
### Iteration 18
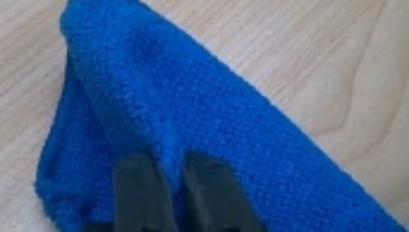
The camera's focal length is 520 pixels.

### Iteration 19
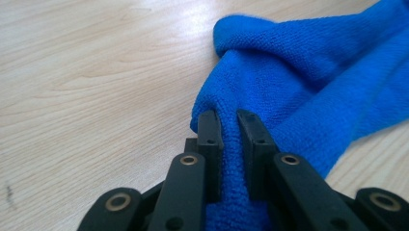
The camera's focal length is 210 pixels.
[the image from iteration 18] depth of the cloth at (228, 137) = 11 cm

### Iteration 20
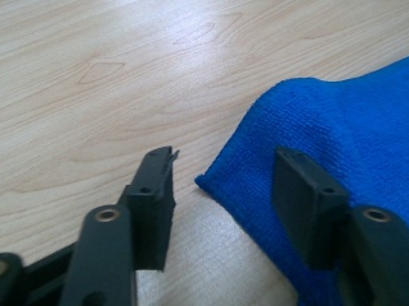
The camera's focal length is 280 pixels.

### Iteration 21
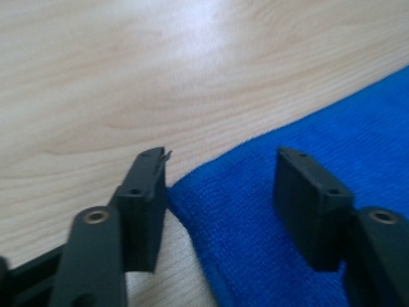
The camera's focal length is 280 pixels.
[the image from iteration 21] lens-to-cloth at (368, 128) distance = 13 cm
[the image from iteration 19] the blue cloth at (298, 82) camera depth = 15 cm
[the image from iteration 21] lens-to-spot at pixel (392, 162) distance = 11 cm
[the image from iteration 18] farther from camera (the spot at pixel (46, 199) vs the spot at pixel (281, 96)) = The spot at pixel (281, 96)
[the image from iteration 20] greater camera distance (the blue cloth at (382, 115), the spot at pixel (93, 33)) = The spot at pixel (93, 33)
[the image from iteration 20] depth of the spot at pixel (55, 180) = 13 cm
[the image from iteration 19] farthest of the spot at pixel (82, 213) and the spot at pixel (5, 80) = The spot at pixel (5, 80)
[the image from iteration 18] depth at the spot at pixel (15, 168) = 13 cm
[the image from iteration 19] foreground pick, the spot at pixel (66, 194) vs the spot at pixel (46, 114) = The spot at pixel (66, 194)
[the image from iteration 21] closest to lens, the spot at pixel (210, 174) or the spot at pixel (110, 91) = The spot at pixel (210, 174)
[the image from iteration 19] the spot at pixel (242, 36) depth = 15 cm
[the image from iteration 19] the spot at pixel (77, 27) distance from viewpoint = 19 cm
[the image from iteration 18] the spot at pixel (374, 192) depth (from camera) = 14 cm
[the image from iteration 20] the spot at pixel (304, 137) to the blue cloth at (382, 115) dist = 6 cm
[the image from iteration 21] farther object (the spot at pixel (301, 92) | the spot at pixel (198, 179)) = The spot at pixel (301, 92)
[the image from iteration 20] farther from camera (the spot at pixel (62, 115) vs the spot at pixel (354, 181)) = The spot at pixel (62, 115)
